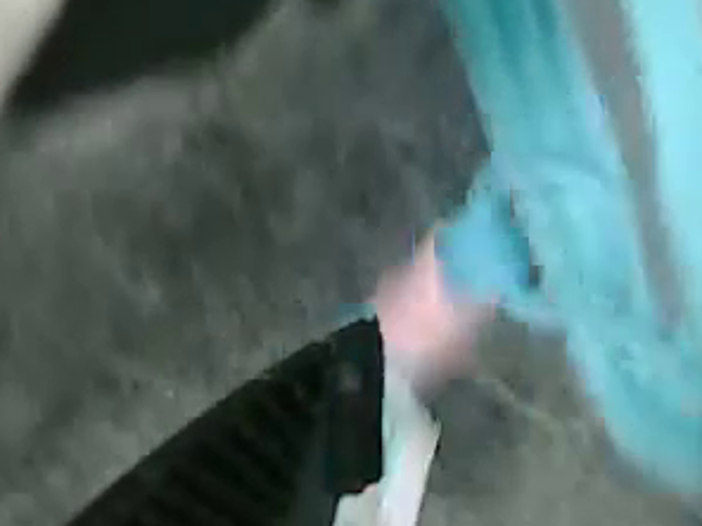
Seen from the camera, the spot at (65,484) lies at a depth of 8.9 in.
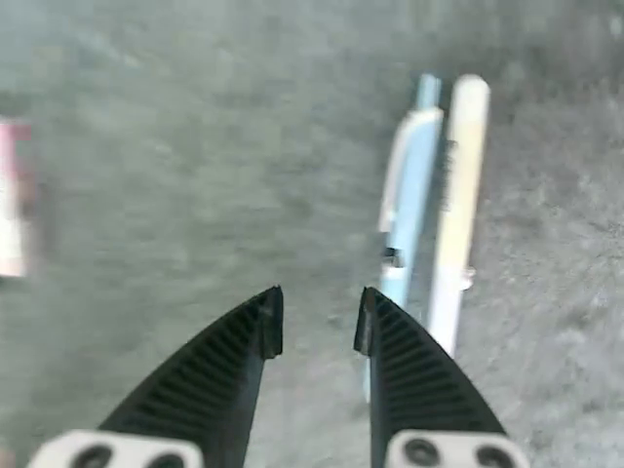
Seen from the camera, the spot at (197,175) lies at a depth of 6.7 in.
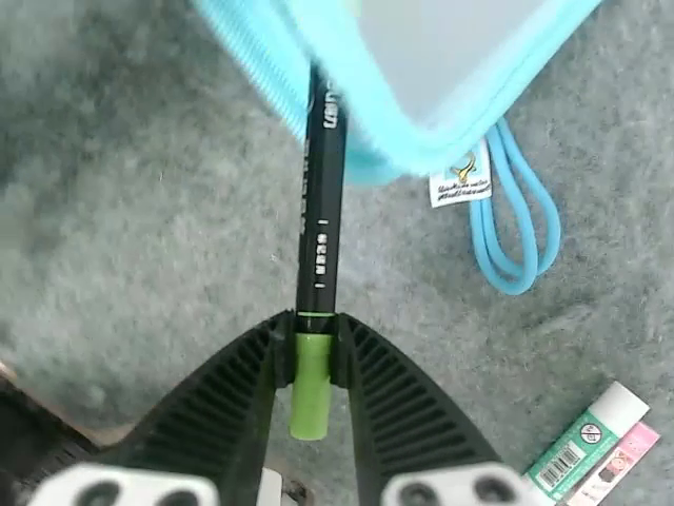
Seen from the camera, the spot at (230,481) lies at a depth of 3.2 in.
